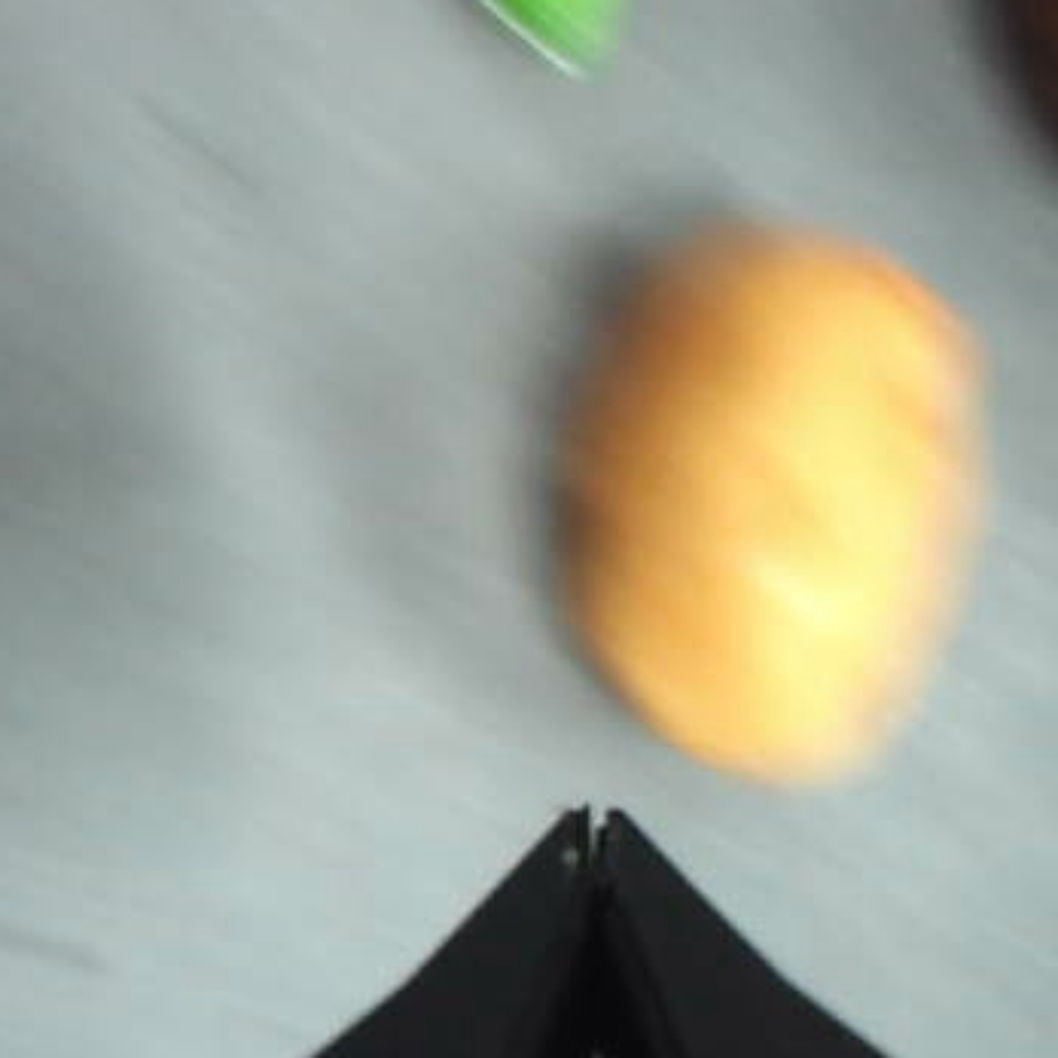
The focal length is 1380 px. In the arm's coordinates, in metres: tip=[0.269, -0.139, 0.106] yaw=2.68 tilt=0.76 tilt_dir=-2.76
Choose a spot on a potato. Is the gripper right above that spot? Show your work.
Potato: at (769, 461)
Where the gripper would land: (262, 851)
Error right in the image ≈ 0.061 m
Error up in the image ≈ 0.059 m
Image right, in the arm's axes = (cos(yaw), sin(yaw)) = (cos(2.68), sin(2.68)) = (-0.895, 0.445)
Image up, in the arm's axes = (-sin(yaw), cos(yaw)) = (-0.445, -0.895)
Move = error right · image right + error up · image up = 0.061 · (-0.895, 0.445) + 0.059 · (-0.445, -0.895) = (-0.081, -0.026) m
New position = tip + move = (0.269, -0.139) + (-0.081, -0.026) = (0.188, -0.165) m
Length of the move = √((-0.081)² + (-0.026)²) = 0.085 m
Lined up (within 0.02 m)? 0.085 ≥ 0.02, so no
